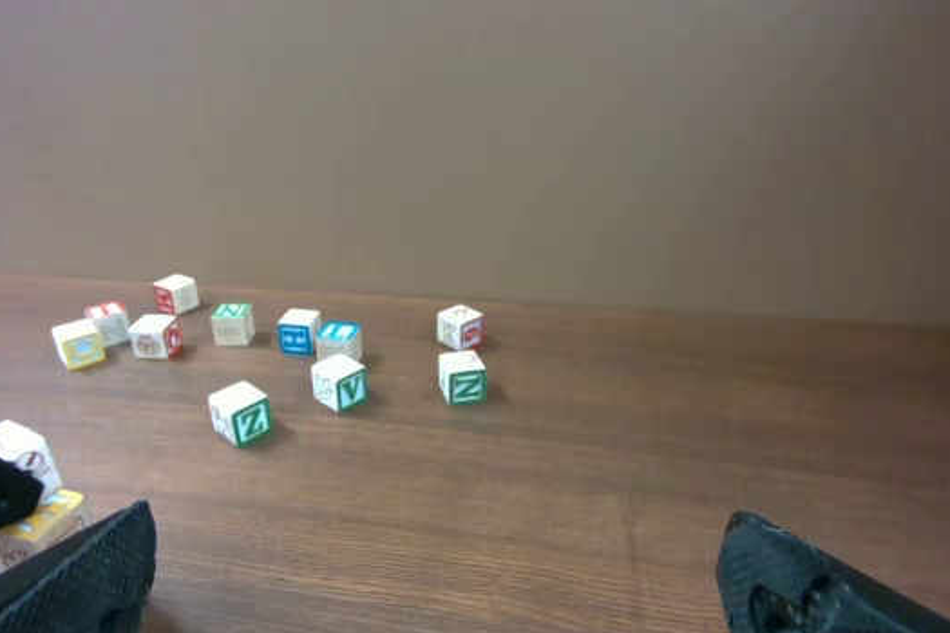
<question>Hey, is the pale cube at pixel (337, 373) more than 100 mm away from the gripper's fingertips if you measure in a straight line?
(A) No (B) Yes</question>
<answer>B</answer>
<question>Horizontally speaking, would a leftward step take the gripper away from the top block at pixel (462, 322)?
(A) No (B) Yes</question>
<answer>B</answer>
